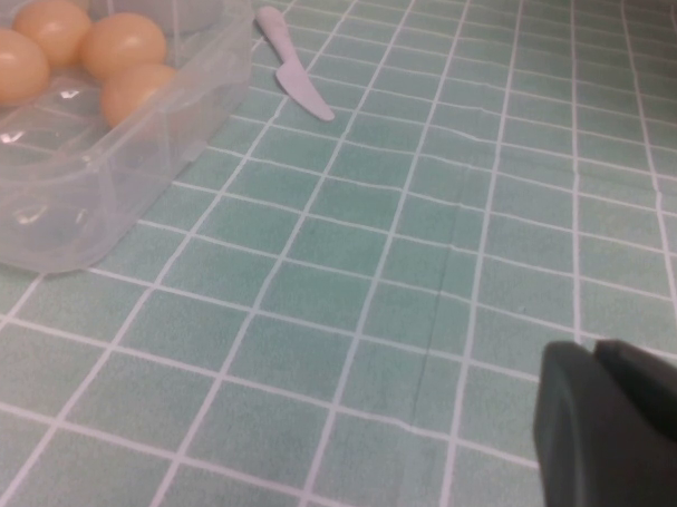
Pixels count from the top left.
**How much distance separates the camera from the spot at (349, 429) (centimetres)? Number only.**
25.7

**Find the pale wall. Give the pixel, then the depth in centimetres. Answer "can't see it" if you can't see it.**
can't see it

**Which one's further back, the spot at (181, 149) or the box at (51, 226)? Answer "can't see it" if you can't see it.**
spot at (181, 149)

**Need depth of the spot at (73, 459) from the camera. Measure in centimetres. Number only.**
24.2

